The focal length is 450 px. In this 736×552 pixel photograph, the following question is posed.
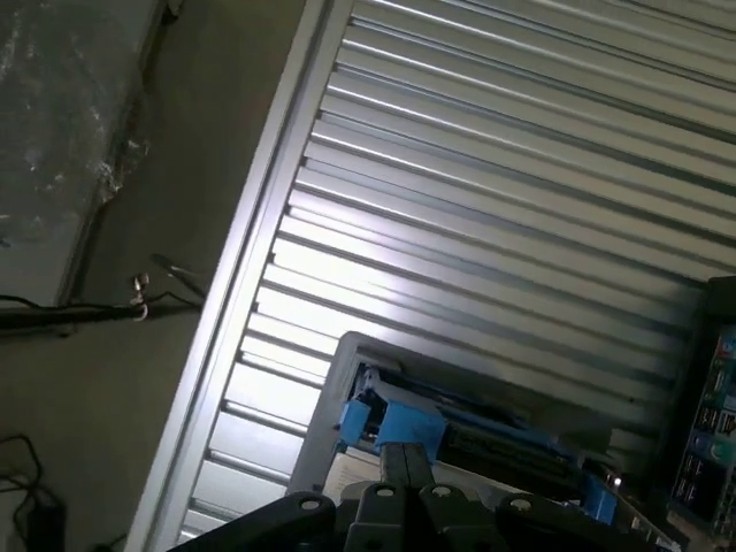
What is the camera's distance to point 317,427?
1.109 feet

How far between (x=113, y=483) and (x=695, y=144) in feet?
4.512

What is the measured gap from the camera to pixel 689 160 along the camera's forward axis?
349mm

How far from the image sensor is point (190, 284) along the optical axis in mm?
1151

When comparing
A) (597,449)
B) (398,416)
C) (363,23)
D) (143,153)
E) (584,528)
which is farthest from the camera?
(143,153)

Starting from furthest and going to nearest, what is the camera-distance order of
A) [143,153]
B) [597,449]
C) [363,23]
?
1. [143,153]
2. [363,23]
3. [597,449]

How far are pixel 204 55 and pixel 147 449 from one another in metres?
1.046

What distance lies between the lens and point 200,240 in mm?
1160

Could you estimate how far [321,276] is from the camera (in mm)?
352

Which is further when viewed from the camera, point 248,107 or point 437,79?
point 248,107

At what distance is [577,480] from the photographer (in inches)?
7.55

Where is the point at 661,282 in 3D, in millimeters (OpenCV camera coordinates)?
(227, 1, 345)

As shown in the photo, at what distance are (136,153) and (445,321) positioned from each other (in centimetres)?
104.6

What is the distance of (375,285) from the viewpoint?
35.0 cm

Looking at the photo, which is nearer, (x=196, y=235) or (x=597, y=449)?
(x=597, y=449)

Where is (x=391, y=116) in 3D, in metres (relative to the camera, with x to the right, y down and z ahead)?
(0.019, -0.130, 0.357)

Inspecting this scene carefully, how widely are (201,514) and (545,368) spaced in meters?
0.285

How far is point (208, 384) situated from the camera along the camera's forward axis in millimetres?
349

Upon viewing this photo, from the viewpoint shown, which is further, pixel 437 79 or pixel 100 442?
pixel 100 442

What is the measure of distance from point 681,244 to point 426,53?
0.249m

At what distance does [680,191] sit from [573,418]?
0.638ft

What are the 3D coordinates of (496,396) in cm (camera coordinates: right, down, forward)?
(9.8, 8.7, 34.3)

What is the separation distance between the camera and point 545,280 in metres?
0.347
